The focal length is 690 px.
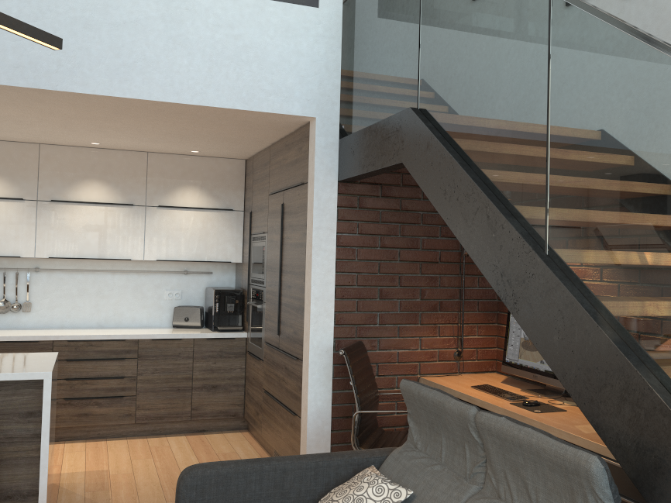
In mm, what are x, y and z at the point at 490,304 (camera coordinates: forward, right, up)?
(4750, 1072, -365)

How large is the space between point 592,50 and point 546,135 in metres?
0.33

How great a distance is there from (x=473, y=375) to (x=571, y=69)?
2754 millimetres

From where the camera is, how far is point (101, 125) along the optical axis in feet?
15.9

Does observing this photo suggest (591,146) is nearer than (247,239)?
Yes

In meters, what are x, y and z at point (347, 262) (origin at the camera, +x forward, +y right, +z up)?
(4.40, 0.08, -0.07)

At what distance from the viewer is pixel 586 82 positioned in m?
2.23

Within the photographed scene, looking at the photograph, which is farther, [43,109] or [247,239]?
[247,239]

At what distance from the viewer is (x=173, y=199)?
607 cm

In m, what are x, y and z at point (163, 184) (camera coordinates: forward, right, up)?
(6.04, -1.51, 0.58)

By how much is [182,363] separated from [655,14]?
171 inches

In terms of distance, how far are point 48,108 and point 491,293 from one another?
3139 millimetres

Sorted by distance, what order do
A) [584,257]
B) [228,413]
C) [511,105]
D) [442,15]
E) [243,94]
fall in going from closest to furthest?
1. [584,257]
2. [511,105]
3. [442,15]
4. [243,94]
5. [228,413]

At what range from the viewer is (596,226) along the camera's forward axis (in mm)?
2167

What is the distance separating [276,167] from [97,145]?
1.62 meters

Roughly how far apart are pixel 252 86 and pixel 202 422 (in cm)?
308

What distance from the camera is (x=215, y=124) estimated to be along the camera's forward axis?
15.3ft

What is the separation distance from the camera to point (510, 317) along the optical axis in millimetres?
4337

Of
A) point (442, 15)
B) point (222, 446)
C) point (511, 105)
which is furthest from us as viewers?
point (222, 446)

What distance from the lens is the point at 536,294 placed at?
2383mm

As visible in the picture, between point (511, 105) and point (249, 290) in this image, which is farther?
point (249, 290)

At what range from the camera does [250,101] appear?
4.19 meters

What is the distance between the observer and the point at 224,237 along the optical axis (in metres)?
6.22
